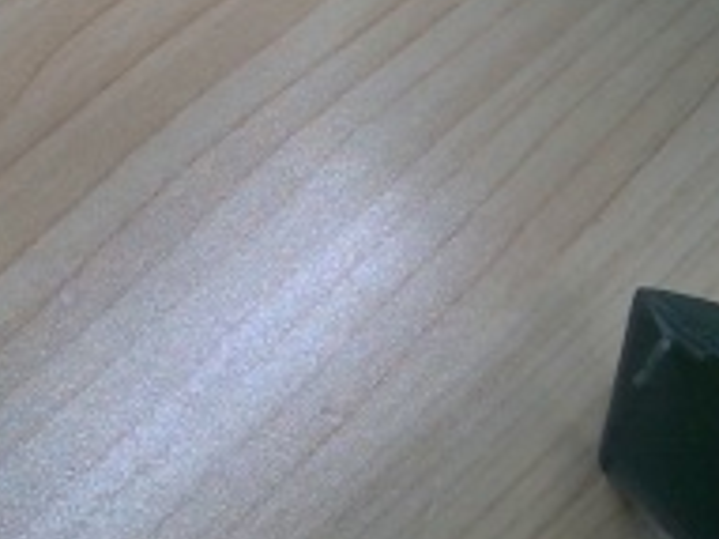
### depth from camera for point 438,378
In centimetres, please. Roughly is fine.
Roughly 11 centimetres from the viewpoint.

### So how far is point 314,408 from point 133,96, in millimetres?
Somewhere around 55 millimetres.

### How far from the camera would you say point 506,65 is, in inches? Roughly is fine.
Approximately 5 inches.

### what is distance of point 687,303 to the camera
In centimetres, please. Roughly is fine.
Maybe 9 centimetres.

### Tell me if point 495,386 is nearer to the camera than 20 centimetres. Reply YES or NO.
YES.

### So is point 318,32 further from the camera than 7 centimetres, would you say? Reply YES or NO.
YES.

